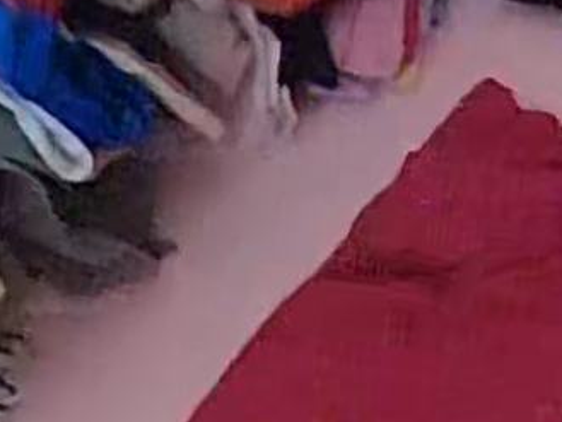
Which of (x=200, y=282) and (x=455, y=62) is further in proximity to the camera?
(x=455, y=62)

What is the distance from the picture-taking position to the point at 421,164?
869mm

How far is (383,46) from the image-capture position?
36.93 inches

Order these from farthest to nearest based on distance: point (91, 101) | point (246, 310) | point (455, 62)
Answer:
point (455, 62), point (246, 310), point (91, 101)

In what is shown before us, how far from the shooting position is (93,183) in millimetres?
791

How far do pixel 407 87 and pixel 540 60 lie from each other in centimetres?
10.6

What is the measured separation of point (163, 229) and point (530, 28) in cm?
34.6

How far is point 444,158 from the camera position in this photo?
872 mm

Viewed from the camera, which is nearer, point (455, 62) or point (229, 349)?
point (229, 349)

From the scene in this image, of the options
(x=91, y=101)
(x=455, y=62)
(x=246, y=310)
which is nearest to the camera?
(x=91, y=101)

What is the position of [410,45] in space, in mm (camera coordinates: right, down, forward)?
(98, -125, 949)

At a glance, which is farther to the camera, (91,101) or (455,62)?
(455,62)

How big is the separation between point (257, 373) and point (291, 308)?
51 mm

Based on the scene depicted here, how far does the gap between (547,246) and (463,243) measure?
57mm

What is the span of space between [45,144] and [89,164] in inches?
1.25

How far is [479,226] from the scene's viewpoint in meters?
0.85

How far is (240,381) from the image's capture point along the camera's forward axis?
0.78 meters

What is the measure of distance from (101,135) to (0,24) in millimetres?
95

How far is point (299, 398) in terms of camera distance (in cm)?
78.8

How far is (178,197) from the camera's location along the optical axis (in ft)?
2.74

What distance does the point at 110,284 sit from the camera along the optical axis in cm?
82.4

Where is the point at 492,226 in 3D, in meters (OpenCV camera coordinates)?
(0.144, 0.011, 0.852)

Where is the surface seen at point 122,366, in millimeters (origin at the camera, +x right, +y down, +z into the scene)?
(-105, 103, 825)
